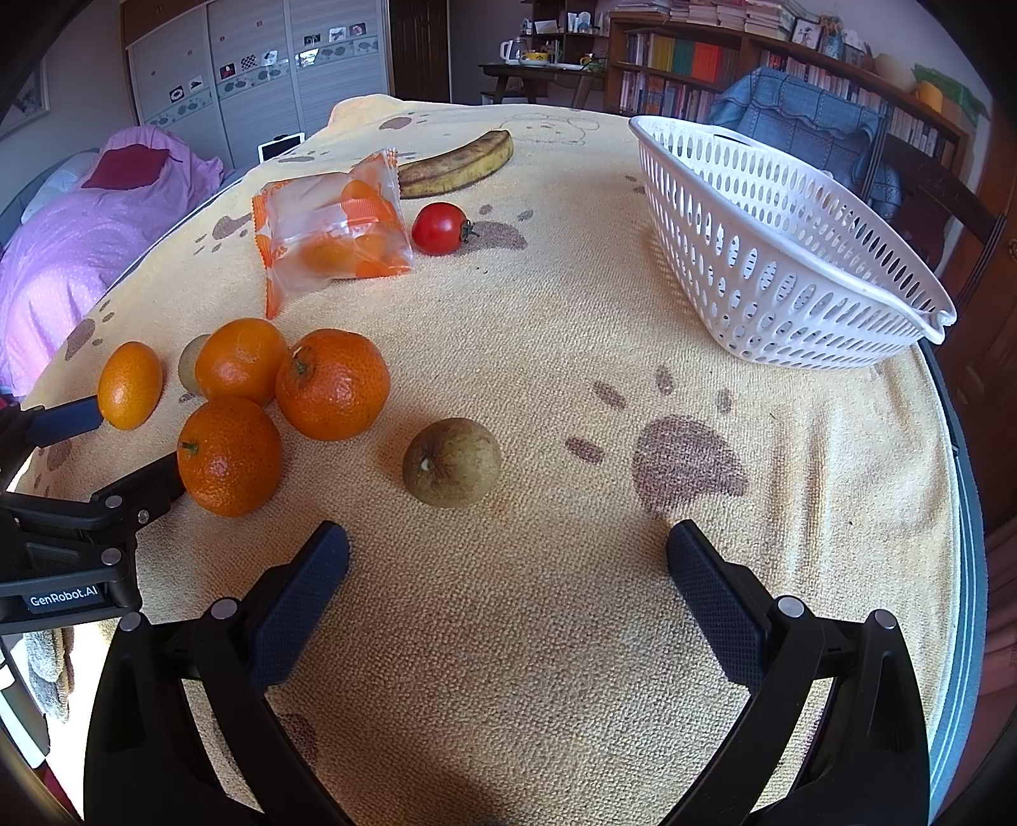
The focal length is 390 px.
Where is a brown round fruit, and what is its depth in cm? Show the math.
Position in the image: (453, 460)
Opposite edges: (403, 462), (501, 462)
Size in the image = 501 − 403 = 98 px
Real size ≈ 2.8 cm
Distance = focal length × real size / size in the image = 390 × 2.8 / 98 = 11.1 cm
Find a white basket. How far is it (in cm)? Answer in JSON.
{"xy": [792, 274], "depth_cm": 8.6}
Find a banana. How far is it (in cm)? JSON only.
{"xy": [468, 164], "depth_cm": 22.6}
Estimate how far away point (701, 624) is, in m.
0.081
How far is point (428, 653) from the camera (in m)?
0.092
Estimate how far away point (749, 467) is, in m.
0.124
